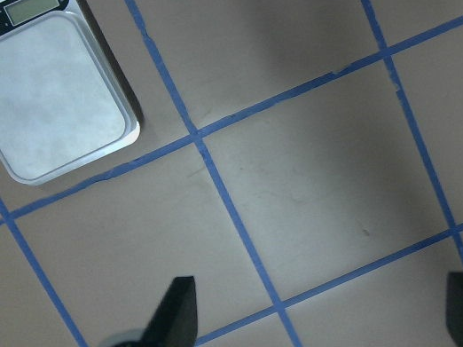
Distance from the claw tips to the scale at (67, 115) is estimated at 14.7in.
